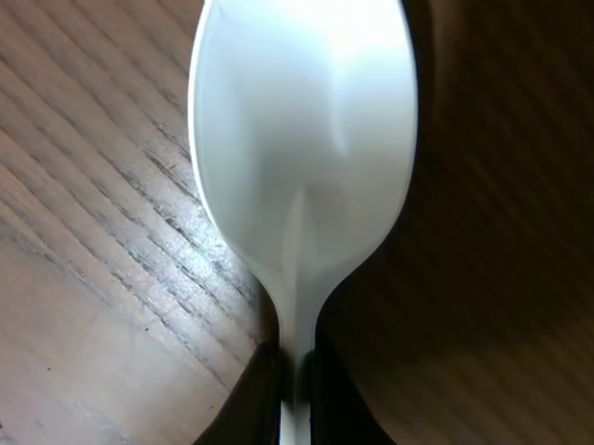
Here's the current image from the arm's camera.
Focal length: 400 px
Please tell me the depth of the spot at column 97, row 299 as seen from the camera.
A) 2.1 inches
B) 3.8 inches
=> B) 3.8 inches
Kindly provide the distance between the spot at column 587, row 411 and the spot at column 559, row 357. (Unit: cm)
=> 1.7 centimeters
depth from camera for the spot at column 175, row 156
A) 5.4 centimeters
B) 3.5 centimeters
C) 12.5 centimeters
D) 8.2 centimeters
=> D) 8.2 centimeters
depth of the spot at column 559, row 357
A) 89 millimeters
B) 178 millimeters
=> A) 89 millimeters
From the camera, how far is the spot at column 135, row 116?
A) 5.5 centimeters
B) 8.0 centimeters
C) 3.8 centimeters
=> B) 8.0 centimeters
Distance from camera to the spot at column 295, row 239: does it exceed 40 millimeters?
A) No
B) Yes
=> B) Yes
